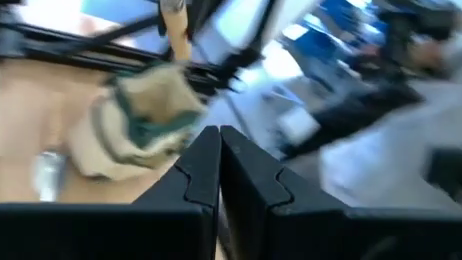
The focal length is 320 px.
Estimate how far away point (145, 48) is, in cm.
76.5
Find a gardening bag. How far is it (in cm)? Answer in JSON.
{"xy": [131, 133], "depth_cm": 44.2}
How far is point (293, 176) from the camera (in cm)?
6.9
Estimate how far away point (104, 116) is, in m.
0.446
